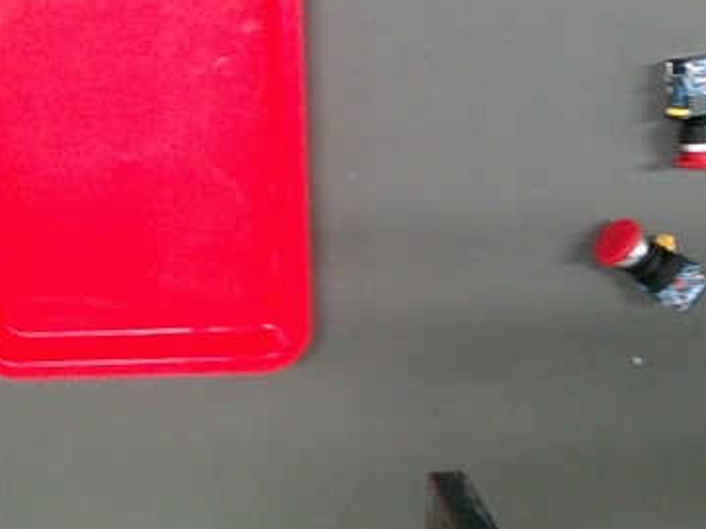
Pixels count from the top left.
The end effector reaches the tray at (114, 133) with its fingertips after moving 9 centimetres left, 10 centimetres up and 40 centimetres forward.
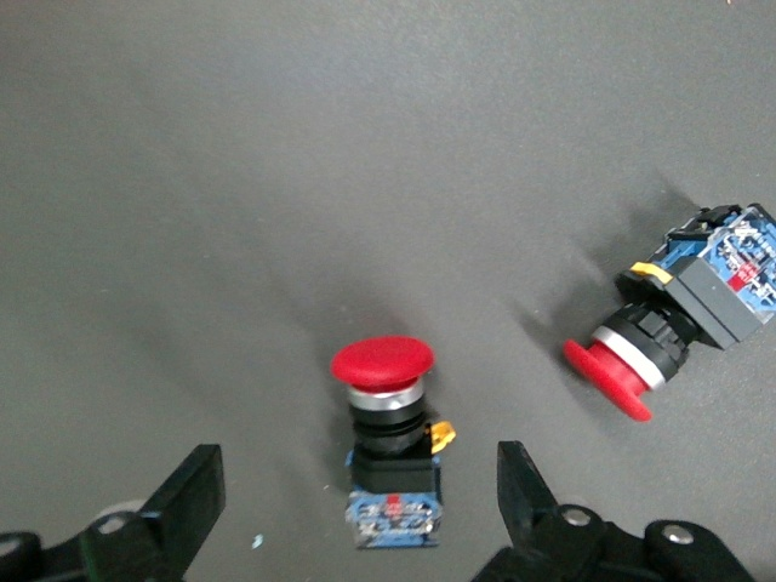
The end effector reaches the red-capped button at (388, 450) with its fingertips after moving 1 centimetre right, 1 centimetre up and 1 centimetre forward.
